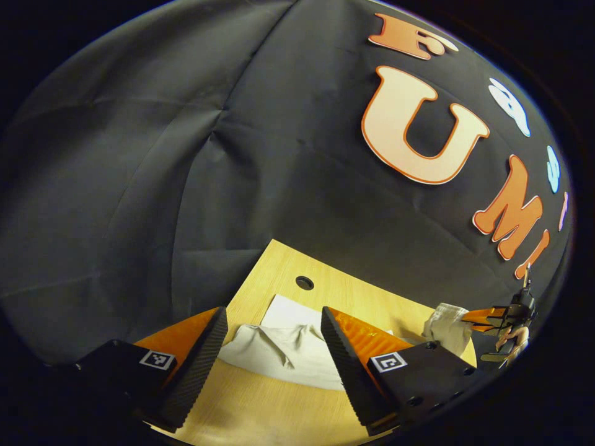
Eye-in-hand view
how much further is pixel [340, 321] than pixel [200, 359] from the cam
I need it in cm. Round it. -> It's 5 cm farther away.
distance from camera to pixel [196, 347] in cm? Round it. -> I'd say 7 cm.
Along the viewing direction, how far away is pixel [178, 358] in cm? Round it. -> I'd estimate 6 cm.
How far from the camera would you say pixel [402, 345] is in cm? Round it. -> That's 8 cm.
